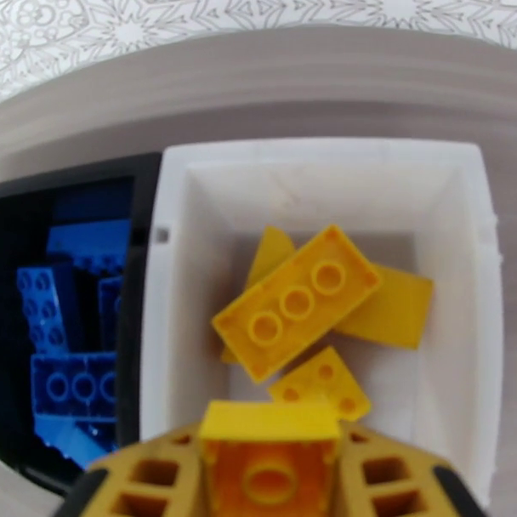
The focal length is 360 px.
- gripper opening for the yellow lego @ (286,311): 3.1 cm
- length estimate for the yellow lego @ (286,311): 6.3 cm
- depth at the yellow lego @ (286,311): 13.8 cm
- the yellow brick @ (269,455)/the blue brick @ (45,286) farther from lens: the blue brick
